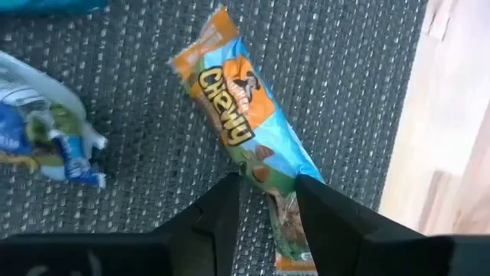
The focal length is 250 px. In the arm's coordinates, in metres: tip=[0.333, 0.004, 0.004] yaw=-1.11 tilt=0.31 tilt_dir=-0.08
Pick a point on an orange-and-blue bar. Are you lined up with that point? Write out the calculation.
Orange-and-blue bar: pixel (243, 142)
Where the gripper would land: (270, 182)
Gap right in the picture ~ -0.011 m
Gap up in the picture ~ 0.018 m
Picture right, in the arm's axes = (cos(yaw), sin(yaw)) = (cos(-1.11), sin(-1.11)) = (0.445, -0.896)
Picture up, in the arm's axes = (-sin(yaw), cos(yaw)) = (0.896, 0.445)
Move = gap right * picture right + gap up * picture up = -0.011 * (0.445, -0.896) + 0.018 * (0.896, 0.445) = (0.011, 0.018) m
Target = tip + move = (0.333, 0.004) + (0.011, 0.018) = (0.344, 0.022) m
Distance to move = sqrt(0.011**2 + 0.018**2) = 0.021 m
Lined up (within 0.02 m)? 0.021 >= 0.02, so no
